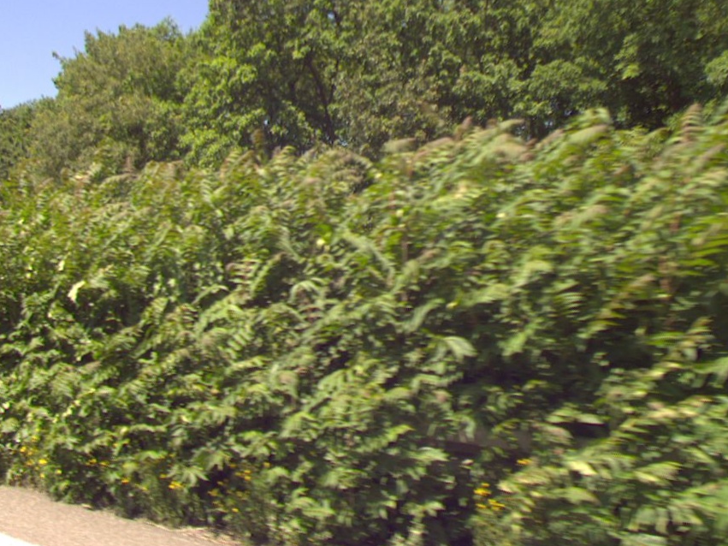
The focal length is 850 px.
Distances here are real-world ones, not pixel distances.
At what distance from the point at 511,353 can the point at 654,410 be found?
0.73 meters

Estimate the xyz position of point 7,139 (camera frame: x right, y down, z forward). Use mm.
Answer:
(-28266, -10219, 64925)

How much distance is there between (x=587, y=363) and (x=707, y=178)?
1.26 m

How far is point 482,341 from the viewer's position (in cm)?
456

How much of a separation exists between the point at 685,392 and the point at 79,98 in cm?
5452

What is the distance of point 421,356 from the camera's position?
15.0ft

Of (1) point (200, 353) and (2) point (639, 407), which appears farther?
(1) point (200, 353)

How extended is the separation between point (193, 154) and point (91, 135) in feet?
24.5

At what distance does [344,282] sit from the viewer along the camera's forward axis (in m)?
5.84

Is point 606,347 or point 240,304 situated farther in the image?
point 240,304

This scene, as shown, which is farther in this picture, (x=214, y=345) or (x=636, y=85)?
(x=636, y=85)

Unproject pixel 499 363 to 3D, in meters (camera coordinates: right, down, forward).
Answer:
(0.64, 0.42, 4.24)

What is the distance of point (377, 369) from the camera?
4.96m

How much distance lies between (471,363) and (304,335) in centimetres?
111

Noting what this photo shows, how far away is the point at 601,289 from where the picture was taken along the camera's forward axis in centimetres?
452

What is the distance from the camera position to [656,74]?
34.5 metres

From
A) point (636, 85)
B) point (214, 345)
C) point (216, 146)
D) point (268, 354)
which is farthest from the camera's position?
point (216, 146)

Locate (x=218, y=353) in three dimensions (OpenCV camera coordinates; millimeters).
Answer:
(-937, 498, 5394)

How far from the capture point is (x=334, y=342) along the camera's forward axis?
5.47 metres

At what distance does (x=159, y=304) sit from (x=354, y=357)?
175cm

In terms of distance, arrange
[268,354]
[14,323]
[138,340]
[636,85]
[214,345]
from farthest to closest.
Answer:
[636,85]
[14,323]
[138,340]
[268,354]
[214,345]

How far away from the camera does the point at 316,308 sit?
17.3ft

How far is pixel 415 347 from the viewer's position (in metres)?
4.84
